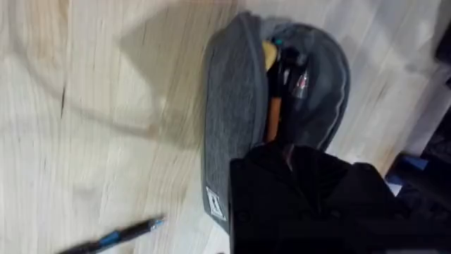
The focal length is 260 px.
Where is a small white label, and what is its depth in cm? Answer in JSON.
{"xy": [213, 198], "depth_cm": 26.5}
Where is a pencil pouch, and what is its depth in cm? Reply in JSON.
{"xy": [235, 80], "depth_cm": 20.7}
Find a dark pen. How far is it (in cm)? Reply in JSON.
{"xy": [122, 236], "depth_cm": 30.3}
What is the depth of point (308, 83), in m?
0.228
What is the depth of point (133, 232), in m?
0.304
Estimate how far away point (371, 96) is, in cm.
30.6
